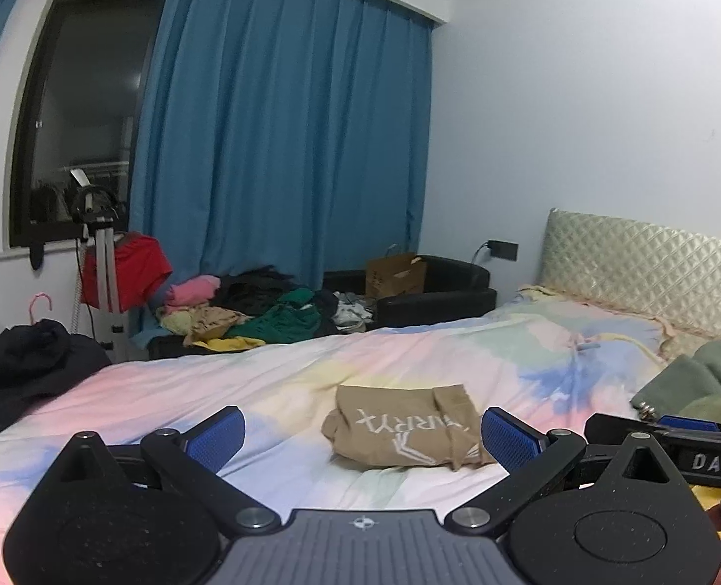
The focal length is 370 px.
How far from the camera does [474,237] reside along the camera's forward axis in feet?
6.47

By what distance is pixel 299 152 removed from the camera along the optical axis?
1800 mm

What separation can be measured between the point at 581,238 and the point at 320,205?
1293 millimetres

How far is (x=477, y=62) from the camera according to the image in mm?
1801

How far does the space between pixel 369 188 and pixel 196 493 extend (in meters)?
2.10

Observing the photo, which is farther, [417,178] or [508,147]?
[417,178]

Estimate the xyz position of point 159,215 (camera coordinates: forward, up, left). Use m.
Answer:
(1.486, 0.369, 0.918)

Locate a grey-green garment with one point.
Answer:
(697, 378)

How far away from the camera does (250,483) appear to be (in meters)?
0.47

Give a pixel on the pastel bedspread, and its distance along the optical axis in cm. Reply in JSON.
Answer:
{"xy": [213, 388], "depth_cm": 73.1}

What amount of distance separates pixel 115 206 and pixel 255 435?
112.5 centimetres

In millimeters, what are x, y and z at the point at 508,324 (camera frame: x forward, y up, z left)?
(1170, -103, -499)

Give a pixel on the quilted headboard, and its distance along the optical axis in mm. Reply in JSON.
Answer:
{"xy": [648, 269], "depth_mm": 1103}

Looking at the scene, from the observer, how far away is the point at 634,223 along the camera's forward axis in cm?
114.1

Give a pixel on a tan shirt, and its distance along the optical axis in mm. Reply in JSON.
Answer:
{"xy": [401, 435], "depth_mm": 583}

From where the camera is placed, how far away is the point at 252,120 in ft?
5.40

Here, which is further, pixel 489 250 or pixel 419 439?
pixel 489 250

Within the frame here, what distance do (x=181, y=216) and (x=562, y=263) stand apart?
1.72 meters

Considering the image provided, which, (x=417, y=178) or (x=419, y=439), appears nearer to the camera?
(x=419, y=439)

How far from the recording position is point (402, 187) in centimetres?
217.7

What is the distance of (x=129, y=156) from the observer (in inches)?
62.51
